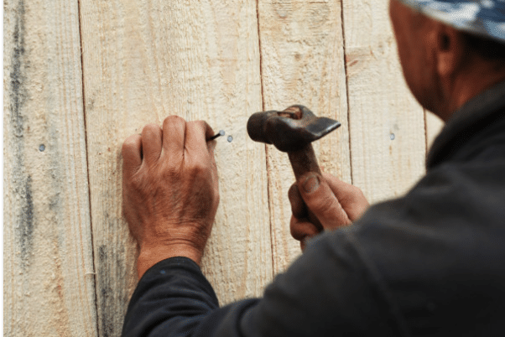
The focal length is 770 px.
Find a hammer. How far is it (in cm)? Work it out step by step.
Location: (293, 137)
Endpoints: (273, 111), (321, 229)
Apparent size = √((321 - 273)² + (229 - 111)²) = 127 px
True size ≈ 12.5 cm
Depth = focal length × true size / apparent size = 770 × 12.5 / 127 = 75.8 cm
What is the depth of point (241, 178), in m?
0.861
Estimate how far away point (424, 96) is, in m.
0.664
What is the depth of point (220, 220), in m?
0.855
